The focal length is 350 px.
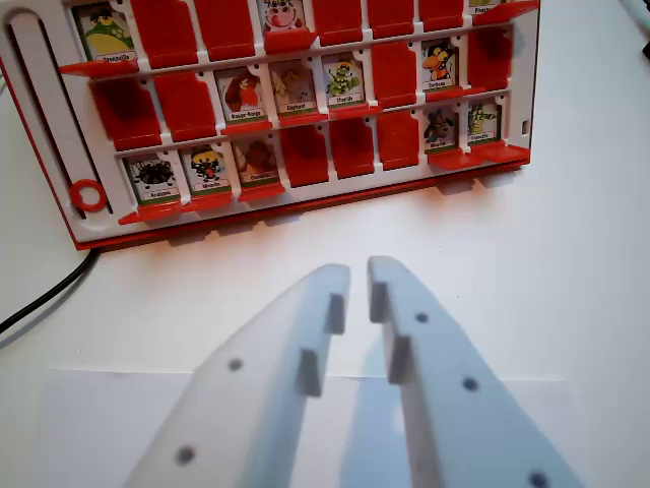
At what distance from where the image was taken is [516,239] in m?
0.24

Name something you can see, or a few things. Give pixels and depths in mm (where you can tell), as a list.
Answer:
- brown-animal picture card (244, 97): 212 mm
- green-figure card (345, 79): 217 mm
- white paper sheet (81, 427): 189 mm
- black cable (44, 299)
- red ring slider (89, 193)

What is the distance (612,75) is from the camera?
28.7 cm

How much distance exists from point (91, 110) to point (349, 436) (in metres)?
0.23

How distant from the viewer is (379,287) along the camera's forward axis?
95 mm

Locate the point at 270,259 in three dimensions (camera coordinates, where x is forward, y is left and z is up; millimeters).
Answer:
(230, 38, -17)

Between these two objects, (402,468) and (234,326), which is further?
(234,326)

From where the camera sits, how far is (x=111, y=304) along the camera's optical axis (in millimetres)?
216

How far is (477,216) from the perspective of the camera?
0.802ft

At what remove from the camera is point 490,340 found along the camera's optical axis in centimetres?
21.3

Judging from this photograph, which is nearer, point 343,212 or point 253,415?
point 253,415

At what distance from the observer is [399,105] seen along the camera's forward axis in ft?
0.73

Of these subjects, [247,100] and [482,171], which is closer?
[247,100]

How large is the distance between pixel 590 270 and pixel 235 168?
24.0 centimetres

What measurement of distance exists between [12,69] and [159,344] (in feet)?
0.54

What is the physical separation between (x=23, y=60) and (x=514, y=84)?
284 millimetres

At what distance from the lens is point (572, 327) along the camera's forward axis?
217 millimetres

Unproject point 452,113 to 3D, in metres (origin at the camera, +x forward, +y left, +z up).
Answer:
(0.237, -0.083, 0.081)
